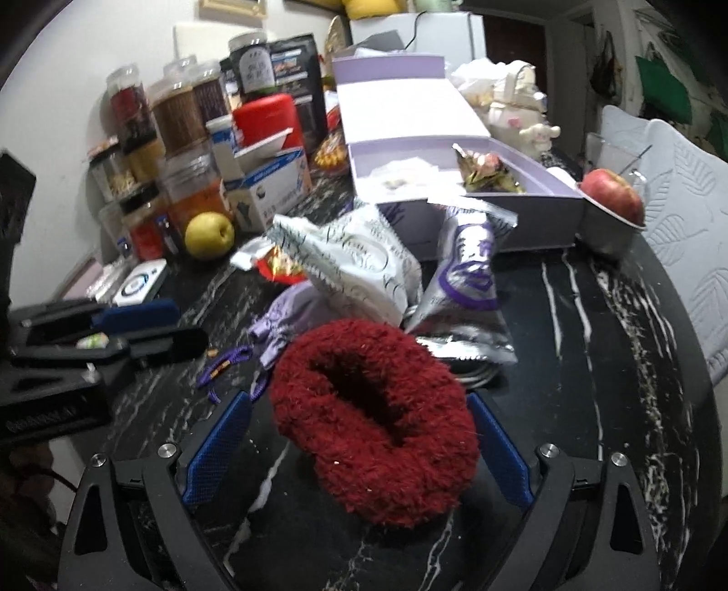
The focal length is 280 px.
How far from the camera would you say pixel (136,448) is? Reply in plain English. Pixel (136,448) lies at roughly 13.7 centimeters from the camera.
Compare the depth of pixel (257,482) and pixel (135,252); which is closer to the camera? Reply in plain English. Of pixel (135,252) and pixel (257,482), the one nearer the lens is pixel (257,482).
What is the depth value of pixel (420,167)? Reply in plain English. The estimated depth of pixel (420,167) from the camera is 30.6 centimeters.
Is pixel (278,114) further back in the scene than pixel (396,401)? Yes.
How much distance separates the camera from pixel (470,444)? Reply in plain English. Measured from the camera, pixel (470,444) is 8.9 centimeters away.
